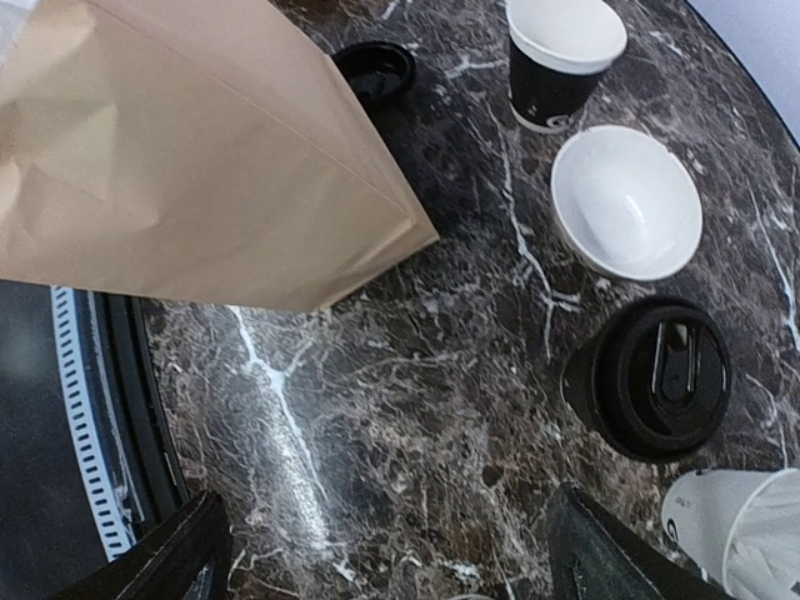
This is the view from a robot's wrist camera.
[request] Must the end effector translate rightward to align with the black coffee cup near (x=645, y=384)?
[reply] Yes
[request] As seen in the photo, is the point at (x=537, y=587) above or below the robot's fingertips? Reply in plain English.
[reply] In the photo, the point at (x=537, y=587) is below the robot's fingertips.
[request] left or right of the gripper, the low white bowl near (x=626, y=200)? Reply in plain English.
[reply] Should be right.
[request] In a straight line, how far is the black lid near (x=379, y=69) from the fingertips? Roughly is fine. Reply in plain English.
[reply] It measures 0.39 m.
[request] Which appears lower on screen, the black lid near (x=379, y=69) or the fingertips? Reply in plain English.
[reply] In the photo, the fingertips appear lower than the black lid near (x=379, y=69).
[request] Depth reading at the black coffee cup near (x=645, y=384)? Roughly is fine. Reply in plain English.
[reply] Its depth is about 0.18 m.
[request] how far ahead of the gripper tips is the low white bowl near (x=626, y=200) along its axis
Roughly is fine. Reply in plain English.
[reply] Looks like 0.24 m.
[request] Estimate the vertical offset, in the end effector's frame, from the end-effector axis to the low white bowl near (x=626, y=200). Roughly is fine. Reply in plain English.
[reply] Jog 0.03 m up.
